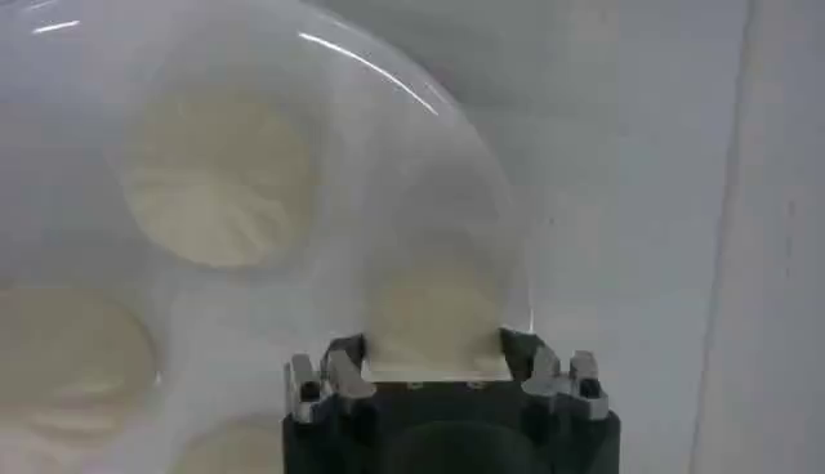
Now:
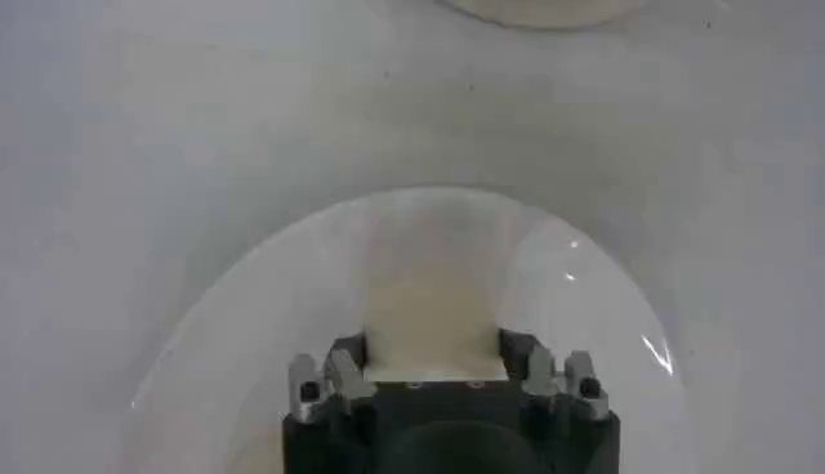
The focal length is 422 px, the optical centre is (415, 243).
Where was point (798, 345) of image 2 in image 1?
[659, 214]
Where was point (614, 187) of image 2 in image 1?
[463, 21]
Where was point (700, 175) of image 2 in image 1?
[564, 20]
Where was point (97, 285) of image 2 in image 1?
out of view
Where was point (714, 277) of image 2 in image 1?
[576, 135]
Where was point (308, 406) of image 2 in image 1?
on the gripper
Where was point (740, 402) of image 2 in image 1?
[597, 269]
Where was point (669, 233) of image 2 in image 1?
[527, 81]
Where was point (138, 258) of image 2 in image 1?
out of view
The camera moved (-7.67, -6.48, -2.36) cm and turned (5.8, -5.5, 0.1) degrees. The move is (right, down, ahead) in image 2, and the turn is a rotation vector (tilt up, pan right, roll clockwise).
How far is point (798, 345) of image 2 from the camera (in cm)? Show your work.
In image 1: (659, 214)
Lens distortion: small
Corrected for the turn = (659, 214) rotated by (-5.8, 5.5, -0.1) degrees = (716, 256)
Shift in y = 256 - 345 = -89 px
Pixels from centre = 256 - 243 = 13 px
Depth = (focal length × move down - pixels from centre × move ahead) / shift = (422 × (-6.48) - 13 × (-2.36)) / (-89) = (-2734.56 - (-30.68)) / (-89) = -2703.88 / (-89) = 30.4 cm
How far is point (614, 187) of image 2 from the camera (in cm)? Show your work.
In image 1: (463, 21)
Lens distortion: small
Corrected for the turn = (463, 21) rotated by (-5.8, 5.5, -0.1) degrees = (501, 70)
Shift in y = 70 - 187 = -117 px
Pixels from centre = 70 - 243 = -173 px
Depth = (focal length × move down - pixels from centre × move ahead) / shift = (422 × (-6.48) - (-173) × (-2.36)) / (-117) = (-2734.56 - 408.28) / (-117) = -3142.84 / (-117) = 26.9 cm
